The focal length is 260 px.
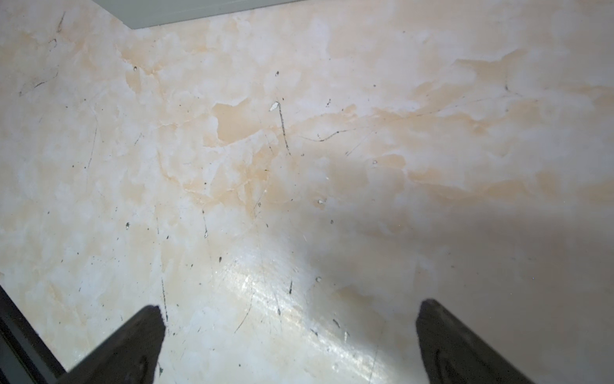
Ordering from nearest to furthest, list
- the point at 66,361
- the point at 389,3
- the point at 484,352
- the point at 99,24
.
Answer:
the point at 484,352 → the point at 389,3 → the point at 66,361 → the point at 99,24

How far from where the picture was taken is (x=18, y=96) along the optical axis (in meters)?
0.267

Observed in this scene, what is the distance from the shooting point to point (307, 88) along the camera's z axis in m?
0.160

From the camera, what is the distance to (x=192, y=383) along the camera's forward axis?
0.172 meters

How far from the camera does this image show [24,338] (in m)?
0.225

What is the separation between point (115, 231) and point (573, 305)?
10.70 inches

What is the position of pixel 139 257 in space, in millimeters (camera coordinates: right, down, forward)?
(-125, 45, 193)

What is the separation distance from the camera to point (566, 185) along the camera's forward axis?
0.121 meters

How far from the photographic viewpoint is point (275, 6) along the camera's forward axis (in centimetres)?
17.1

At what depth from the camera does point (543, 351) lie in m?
0.122

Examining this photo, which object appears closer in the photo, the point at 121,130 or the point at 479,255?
the point at 479,255

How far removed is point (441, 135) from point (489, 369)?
0.096m

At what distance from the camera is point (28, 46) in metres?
0.270

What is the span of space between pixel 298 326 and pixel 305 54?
151mm

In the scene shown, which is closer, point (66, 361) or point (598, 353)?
point (598, 353)

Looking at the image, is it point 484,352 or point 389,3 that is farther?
point 389,3

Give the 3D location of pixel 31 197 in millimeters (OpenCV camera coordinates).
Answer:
(-271, 5, 243)

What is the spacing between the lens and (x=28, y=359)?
8.72 inches

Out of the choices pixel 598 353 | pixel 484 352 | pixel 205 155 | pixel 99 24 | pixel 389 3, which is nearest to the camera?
pixel 484 352

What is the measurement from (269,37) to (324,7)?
0.131 feet

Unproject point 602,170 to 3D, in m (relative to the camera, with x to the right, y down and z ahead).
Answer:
(0.121, -0.009, 0.118)

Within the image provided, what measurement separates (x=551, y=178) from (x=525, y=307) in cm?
5.3

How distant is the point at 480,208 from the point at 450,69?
0.218 feet
